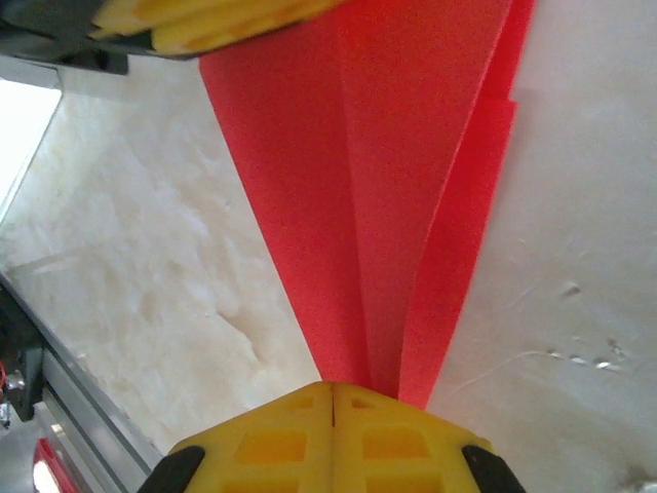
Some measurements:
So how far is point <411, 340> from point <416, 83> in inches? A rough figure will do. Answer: 2 in
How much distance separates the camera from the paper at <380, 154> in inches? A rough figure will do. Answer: 4 in
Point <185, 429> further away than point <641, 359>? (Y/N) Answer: Y
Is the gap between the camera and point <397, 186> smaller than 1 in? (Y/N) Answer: N
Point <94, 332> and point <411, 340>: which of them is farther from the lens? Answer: point <94, 332>
